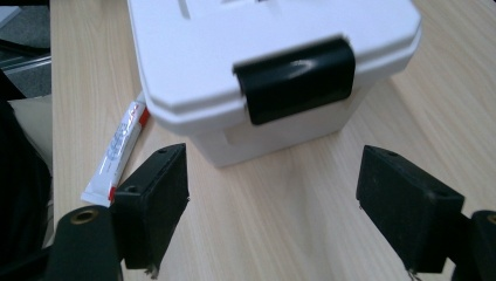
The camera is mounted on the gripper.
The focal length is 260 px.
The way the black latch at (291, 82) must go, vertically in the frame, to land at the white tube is down.
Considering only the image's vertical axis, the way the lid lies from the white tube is up.
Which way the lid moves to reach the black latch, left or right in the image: right.
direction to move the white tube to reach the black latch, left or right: right
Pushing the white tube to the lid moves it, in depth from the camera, closer
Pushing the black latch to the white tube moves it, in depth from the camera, farther
